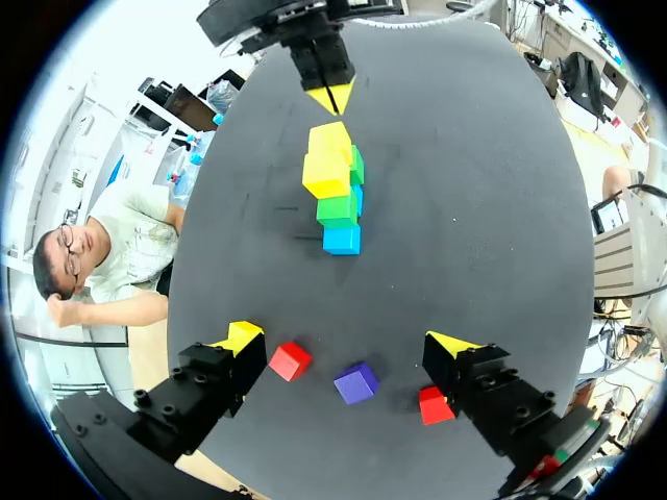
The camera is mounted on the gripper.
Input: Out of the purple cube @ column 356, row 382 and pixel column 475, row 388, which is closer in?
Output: pixel column 475, row 388
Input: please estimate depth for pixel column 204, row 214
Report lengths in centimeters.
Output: Estimated at 32.6 cm.
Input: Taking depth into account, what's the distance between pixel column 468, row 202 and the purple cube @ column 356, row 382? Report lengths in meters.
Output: It comes to 0.213 m.
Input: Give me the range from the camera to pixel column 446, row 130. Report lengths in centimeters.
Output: It's 22.3 cm away.
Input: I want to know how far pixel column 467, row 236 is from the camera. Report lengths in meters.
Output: About 0.198 m.
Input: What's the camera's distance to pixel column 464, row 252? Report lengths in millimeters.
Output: It's 196 mm away.
